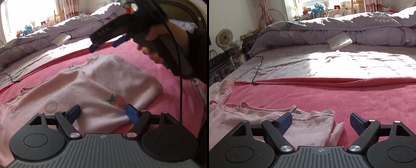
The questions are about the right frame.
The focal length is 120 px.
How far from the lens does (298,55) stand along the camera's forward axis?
698 mm

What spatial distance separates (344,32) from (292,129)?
2.329 ft

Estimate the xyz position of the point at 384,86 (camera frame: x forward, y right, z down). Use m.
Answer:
(0.298, 0.213, 0.007)

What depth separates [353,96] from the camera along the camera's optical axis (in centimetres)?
29.1

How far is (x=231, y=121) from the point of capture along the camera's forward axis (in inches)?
9.74

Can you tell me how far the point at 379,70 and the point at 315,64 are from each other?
0.277 metres

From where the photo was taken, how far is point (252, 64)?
73.8cm

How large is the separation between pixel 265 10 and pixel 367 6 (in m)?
2.016

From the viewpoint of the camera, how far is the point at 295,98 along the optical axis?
0.326 meters

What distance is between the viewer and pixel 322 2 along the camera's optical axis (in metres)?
2.443

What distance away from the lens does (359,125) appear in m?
0.107

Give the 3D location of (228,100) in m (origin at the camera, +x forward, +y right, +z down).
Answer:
(0.374, -0.336, 0.063)

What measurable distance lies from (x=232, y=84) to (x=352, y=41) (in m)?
0.743

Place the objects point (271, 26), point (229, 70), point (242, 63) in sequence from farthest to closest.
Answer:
point (242, 63) > point (229, 70) > point (271, 26)

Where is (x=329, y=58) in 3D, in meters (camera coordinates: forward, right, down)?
(0.548, 0.084, -0.124)

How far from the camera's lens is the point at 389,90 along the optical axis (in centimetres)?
28.0

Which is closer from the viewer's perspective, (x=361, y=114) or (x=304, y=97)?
(x=361, y=114)

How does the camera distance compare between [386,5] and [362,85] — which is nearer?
[362,85]

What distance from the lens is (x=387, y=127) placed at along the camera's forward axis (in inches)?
2.98

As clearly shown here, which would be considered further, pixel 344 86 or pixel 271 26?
pixel 271 26

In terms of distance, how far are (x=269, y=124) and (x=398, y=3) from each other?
240.0cm

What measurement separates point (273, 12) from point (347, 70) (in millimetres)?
2476

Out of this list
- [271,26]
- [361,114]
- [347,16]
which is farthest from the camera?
[271,26]
